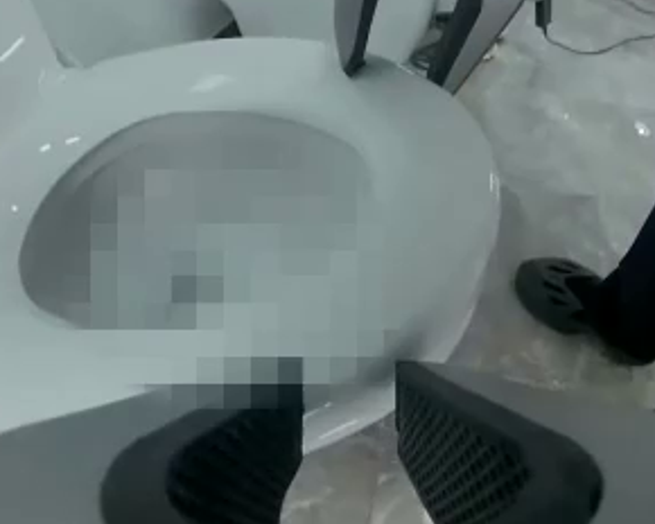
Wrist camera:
How far does the camera sit from the surface at (525, 344)?
It's roughly 573 millimeters from the lens.

What's the extra depth of the surface at (299, 37) beyond the surface at (380, 507)?
I'd say 399 millimeters.

Who is nearer to the camera, the surface at (188, 12) or the surface at (563, 292)?
The surface at (563, 292) is in front.

Estimate depth: the surface at (633, 170).
Depth: 678 millimeters.

What distance separates the surface at (522, 86) from the camera?
868 millimeters, roughly.

